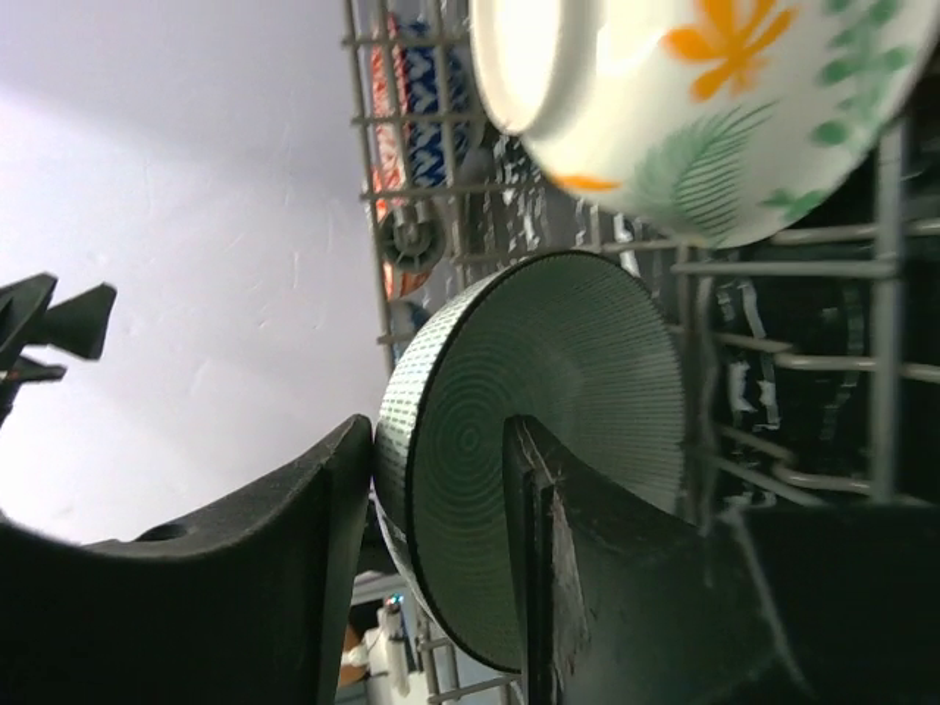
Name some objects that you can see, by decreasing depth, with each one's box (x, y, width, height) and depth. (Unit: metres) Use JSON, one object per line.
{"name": "metal dish rack", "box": [342, 0, 598, 704], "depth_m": 0.181}
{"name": "white floral bowl", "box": [470, 0, 470, 248], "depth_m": 0.110}

